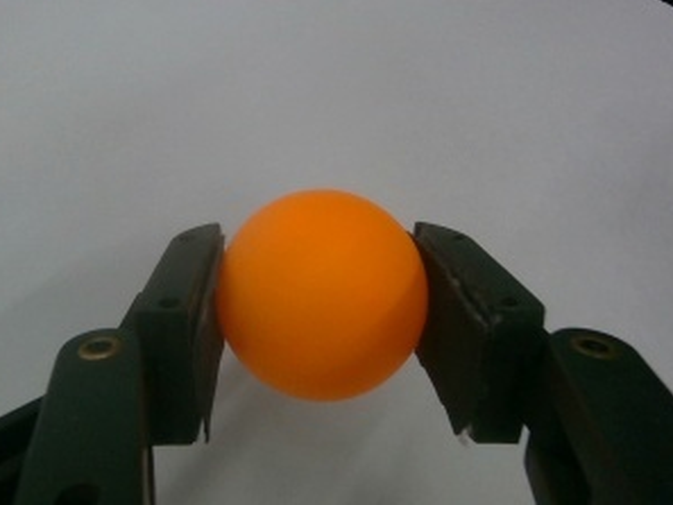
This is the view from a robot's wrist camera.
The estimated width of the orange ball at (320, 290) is 3.6 centimetres.
